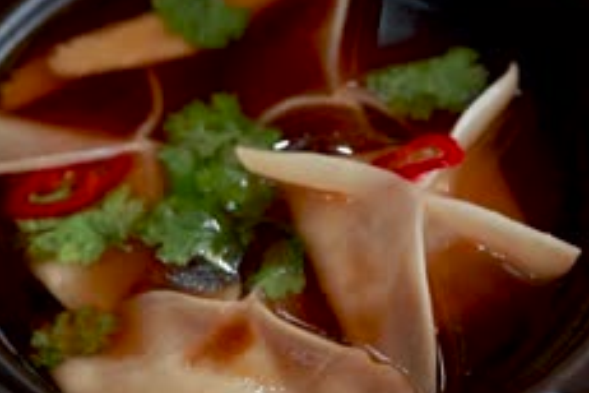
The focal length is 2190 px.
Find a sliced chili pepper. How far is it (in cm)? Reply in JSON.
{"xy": [65, 187], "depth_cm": 49.1}
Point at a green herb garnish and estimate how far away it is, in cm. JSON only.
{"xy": [207, 185], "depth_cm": 48.4}
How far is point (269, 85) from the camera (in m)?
0.515
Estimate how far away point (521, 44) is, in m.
0.510
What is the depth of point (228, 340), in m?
0.458
